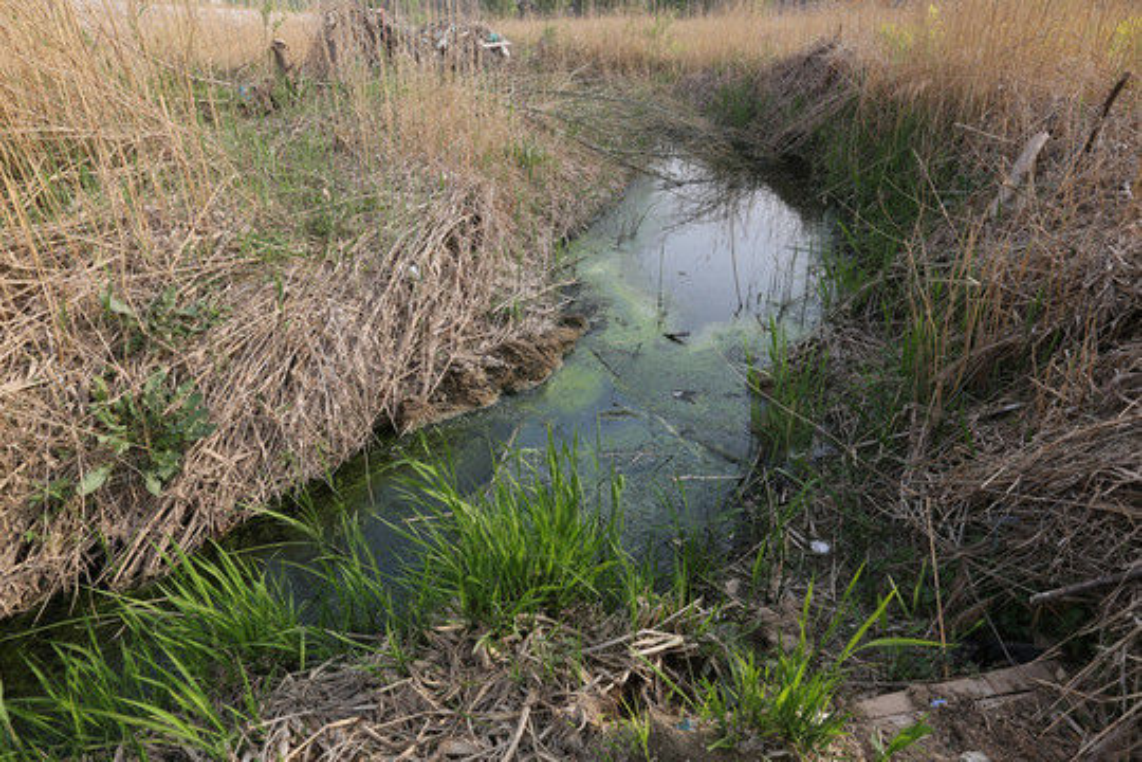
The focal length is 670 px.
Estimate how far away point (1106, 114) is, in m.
2.450
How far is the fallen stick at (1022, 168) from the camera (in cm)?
301.6
